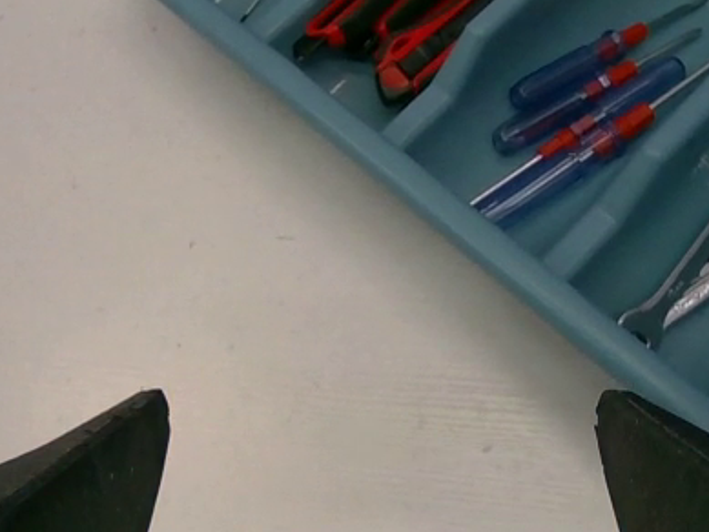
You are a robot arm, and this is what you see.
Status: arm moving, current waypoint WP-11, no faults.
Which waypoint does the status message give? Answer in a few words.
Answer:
WP-11
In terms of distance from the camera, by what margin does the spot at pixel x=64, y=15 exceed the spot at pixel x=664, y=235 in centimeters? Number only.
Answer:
16.4
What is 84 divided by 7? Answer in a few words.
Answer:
12
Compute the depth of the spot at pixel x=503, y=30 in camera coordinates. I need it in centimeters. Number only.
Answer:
40.5
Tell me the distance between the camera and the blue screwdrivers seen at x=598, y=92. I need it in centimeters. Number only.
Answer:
43.5
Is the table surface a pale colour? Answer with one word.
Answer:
Yes
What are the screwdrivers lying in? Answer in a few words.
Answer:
A blue divided tray
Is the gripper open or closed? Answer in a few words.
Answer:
It is open.
